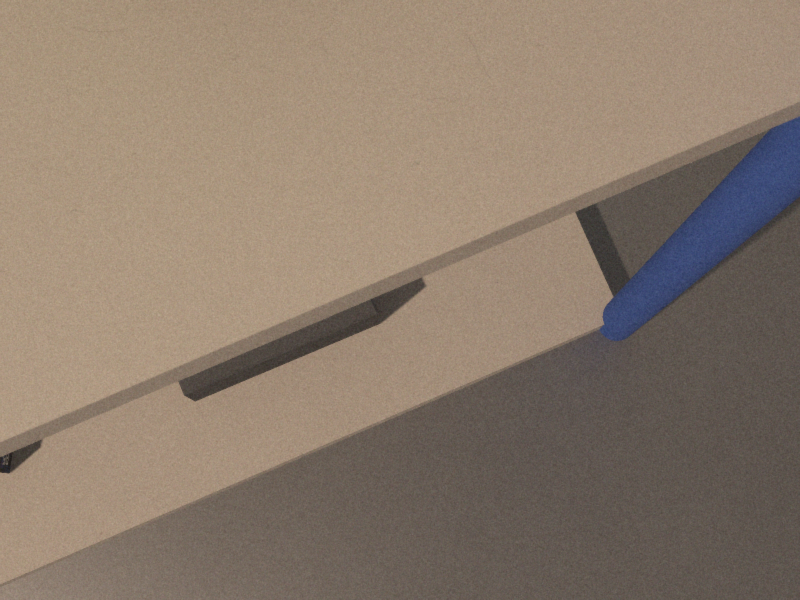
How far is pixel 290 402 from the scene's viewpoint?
1.804 ft

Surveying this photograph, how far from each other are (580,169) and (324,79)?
4.0 cm

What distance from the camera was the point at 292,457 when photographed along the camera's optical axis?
0.547m

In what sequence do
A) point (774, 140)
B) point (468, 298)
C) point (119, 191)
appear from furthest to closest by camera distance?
point (468, 298)
point (774, 140)
point (119, 191)

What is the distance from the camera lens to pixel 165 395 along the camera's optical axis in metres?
0.550

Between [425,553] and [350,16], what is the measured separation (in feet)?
1.110

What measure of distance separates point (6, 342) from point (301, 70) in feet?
0.191

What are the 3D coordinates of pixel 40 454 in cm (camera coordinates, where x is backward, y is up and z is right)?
(-54.8, -5.1, -11.9)

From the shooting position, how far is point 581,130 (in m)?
0.243

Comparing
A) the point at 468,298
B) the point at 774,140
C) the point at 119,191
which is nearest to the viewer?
the point at 119,191

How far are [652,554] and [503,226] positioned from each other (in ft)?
1.111

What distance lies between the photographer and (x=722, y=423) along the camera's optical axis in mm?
563

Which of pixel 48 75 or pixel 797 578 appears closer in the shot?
pixel 48 75

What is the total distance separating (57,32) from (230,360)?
0.929ft

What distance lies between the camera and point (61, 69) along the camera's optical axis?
0.244m

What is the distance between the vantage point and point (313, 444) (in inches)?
21.57

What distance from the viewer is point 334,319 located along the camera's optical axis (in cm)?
52.3

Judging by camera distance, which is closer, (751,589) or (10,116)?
(10,116)

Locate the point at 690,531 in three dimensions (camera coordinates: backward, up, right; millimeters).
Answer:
(-559, -78, 98)

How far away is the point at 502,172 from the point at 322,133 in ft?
0.088

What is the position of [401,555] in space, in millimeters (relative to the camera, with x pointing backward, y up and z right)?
(-558, -86, 1)

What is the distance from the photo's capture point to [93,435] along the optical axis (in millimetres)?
549
